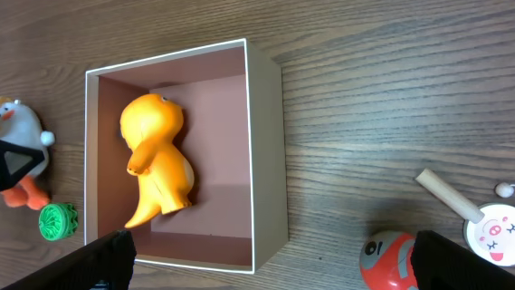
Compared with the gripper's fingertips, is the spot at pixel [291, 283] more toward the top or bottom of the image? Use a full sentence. The spot at pixel [291, 283] is closer to the bottom edge than the gripper's fingertips.
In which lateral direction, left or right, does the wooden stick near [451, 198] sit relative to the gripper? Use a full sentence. To grasp the wooden stick near [451, 198], the jaws have to slide right.
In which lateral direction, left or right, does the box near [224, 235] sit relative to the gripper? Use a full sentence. To grasp the box near [224, 235], the jaws have to slide left.
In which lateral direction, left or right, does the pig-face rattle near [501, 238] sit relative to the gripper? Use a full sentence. To grasp the pig-face rattle near [501, 238], the jaws have to slide right.
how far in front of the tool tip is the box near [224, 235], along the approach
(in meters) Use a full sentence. The box near [224, 235] lies ahead of the gripper tips, along the gripper axis, by 0.191 m.
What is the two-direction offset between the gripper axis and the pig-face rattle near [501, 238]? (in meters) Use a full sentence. The sideways and vertical offset from the gripper's axis to the pig-face rattle near [501, 238] is 0.190 m to the right and 0.101 m down.
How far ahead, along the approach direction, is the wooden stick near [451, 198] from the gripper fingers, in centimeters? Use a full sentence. To be level with the wooden stick near [451, 198], the gripper must still advance 13.5 cm.
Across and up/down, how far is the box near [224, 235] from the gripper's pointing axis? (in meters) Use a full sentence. The alignment correction needed for the box near [224, 235] in the end effector's frame is 0.053 m to the left and 0.171 m down.
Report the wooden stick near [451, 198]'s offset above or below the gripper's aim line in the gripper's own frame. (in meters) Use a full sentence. The up/down offset of the wooden stick near [451, 198] from the tool axis, in the tool frame, is 0.077 m down.
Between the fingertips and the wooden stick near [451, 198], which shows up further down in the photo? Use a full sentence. The fingertips are further down in the photo.
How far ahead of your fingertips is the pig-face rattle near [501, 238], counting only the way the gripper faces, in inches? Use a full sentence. Counting only the direction the gripper points, the pig-face rattle near [501, 238] is ahead of the jaw tips by 4.4 in.
